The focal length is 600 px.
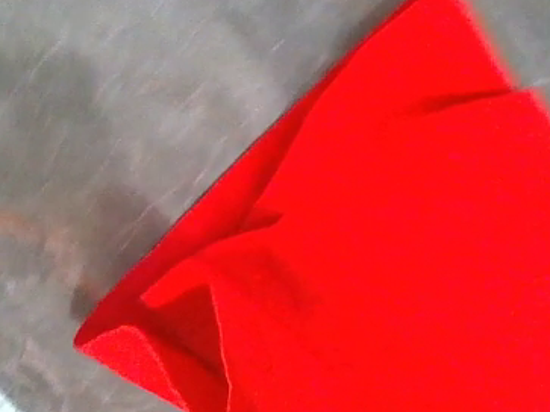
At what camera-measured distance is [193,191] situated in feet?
0.639

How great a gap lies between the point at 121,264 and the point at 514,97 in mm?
153

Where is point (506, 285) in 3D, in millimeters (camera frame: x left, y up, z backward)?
(-92, -32, -242)

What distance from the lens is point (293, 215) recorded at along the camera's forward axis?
20.6 cm

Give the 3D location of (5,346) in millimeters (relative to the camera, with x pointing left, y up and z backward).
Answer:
(86, -45, -182)

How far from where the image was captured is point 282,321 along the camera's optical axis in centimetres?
22.2

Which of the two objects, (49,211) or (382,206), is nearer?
(49,211)

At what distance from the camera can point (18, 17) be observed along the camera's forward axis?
16.8 centimetres

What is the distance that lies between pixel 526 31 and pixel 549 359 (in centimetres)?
13.7

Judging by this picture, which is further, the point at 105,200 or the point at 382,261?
the point at 382,261

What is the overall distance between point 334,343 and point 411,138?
82 millimetres

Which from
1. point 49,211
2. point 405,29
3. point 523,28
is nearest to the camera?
point 49,211

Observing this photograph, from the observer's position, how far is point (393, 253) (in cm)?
22.1

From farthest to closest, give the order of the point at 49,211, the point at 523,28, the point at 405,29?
the point at 523,28 → the point at 405,29 → the point at 49,211

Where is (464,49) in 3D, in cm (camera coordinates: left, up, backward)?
(-6.6, 5.5, -21.7)

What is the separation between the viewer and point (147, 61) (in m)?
0.183

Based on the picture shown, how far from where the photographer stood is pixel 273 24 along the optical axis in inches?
7.67

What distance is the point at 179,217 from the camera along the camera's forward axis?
195 millimetres

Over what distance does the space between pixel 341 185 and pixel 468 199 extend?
5.2 centimetres

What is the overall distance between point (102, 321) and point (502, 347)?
0.164 meters

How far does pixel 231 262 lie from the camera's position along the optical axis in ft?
0.671

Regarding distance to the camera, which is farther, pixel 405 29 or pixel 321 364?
pixel 321 364
